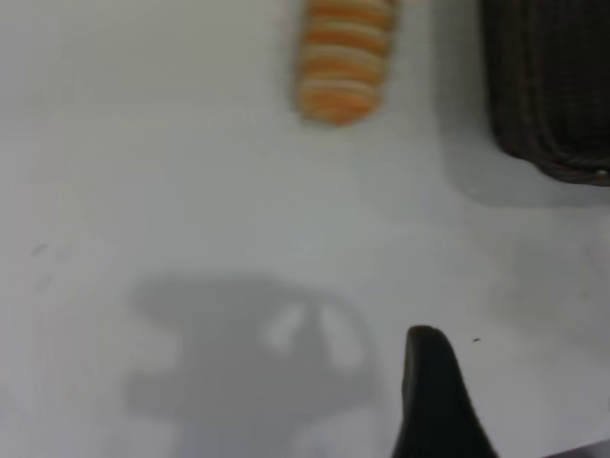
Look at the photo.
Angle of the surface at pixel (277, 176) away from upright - 90°
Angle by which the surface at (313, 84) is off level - 26°
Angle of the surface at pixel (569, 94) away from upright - 87°
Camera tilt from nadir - 9°
